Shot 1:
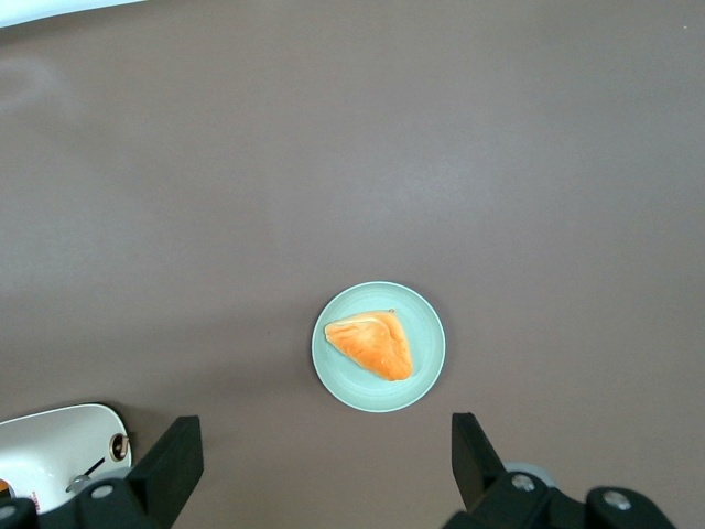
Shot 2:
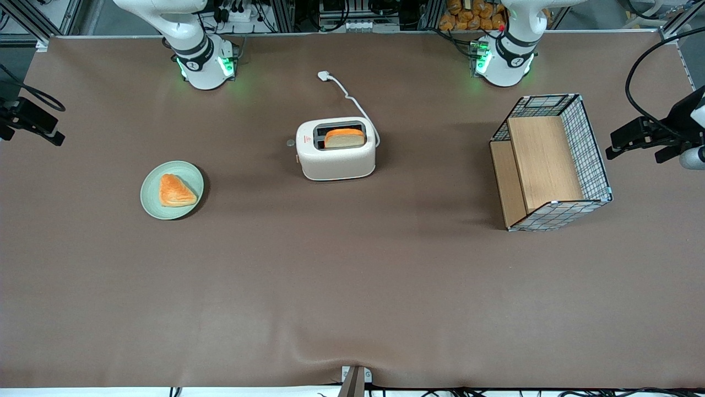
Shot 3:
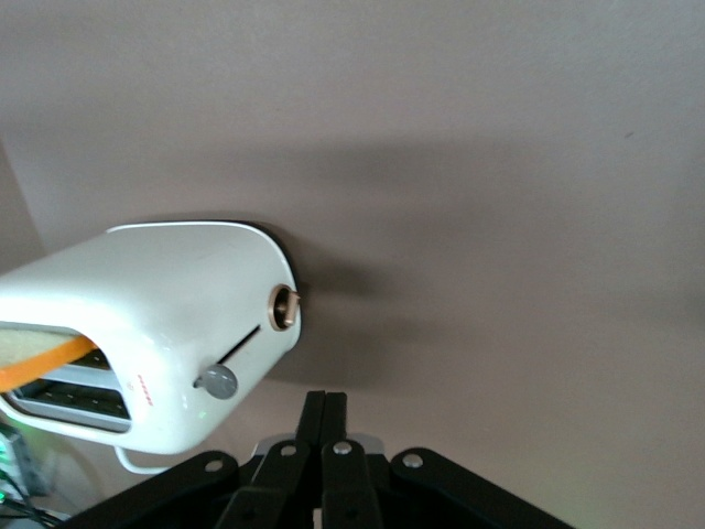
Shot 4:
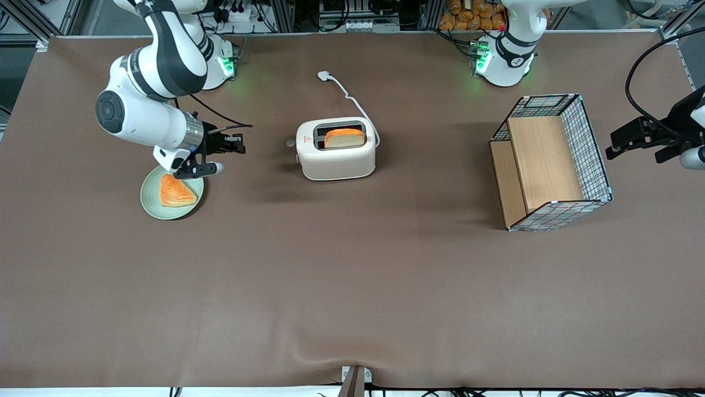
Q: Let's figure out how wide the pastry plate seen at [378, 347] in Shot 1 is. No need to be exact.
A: Approximately 20 cm.
